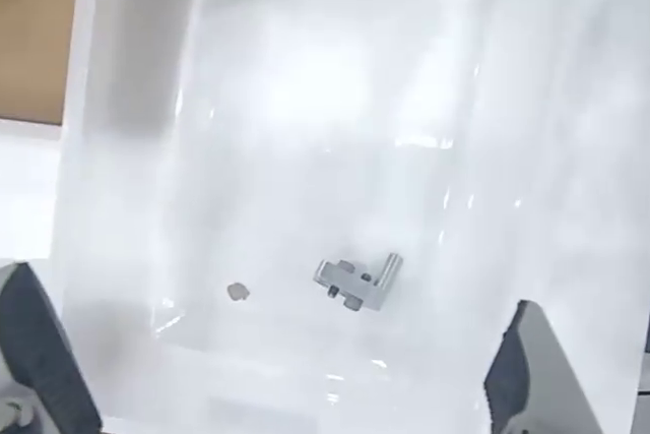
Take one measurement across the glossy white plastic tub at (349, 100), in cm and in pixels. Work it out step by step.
True size ≈ 24.3 cm
Edges: (72, 43), (539, 140)
Size in pixels = sqrt((539 - 72)^2 + (140 - 43)^2) = 477 px
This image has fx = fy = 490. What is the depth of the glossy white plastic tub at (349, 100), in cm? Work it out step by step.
Distance = focal length * true size / size in pixels = 490 * 24.3 / 477 = 25.0 cm
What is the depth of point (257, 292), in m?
0.297
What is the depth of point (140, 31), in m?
0.248
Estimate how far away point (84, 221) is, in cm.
22.9
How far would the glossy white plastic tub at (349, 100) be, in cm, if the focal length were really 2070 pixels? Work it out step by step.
Distance = focal length * true size / size in pixels = 2070 * 24.3 / 477 = 105.5 cm
